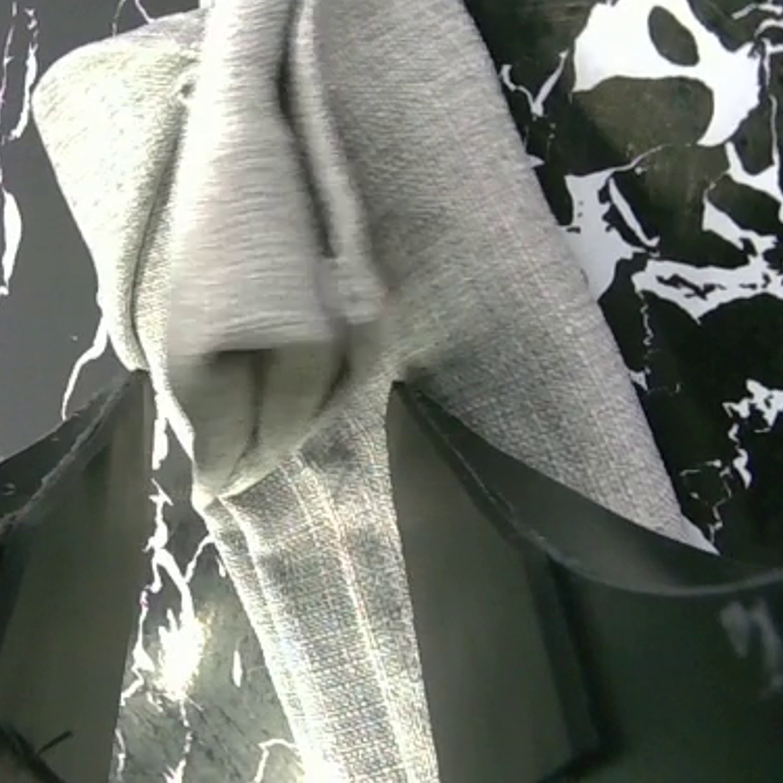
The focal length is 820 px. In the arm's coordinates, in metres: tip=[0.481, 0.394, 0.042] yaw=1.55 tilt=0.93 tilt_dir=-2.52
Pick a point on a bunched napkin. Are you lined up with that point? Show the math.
Bunched napkin: at (305, 159)
Going straight down, the gripper lands at: (261, 399)
Offset right in the picture ≈ 0.017 m
Offset up in the picture ≈ 0.043 m
Picture right, in the arm's axes = (cos(yaw), sin(yaw)) = (cos(1.55), sin(1.55)) = (0.021, 1.000)
Picture up, in the arm's axes = (-sin(yaw), cos(yaw)) = (-1.000, 0.021)
Move = offset right × picture right + offset up × picture up = 0.017 × (0.021, 1.000) + 0.043 × (-1.000, 0.021) = (-0.043, 0.018) m
Goal = tip + move = (0.481, 0.394) + (-0.043, 0.018) = (0.438, 0.412) m
Length of the move = √((-0.043)² + 0.018²) = 0.047 m
Lined up (within 0.02 m)? 0.047 ≥ 0.02, so no
